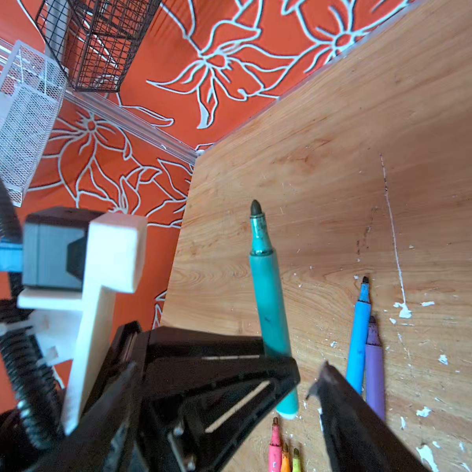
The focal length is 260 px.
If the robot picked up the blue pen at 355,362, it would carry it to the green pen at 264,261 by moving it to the left in the frame.
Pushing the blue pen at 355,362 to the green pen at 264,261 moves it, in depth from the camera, closer
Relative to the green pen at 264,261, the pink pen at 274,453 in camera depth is farther.
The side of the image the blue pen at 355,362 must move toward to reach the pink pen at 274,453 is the left.
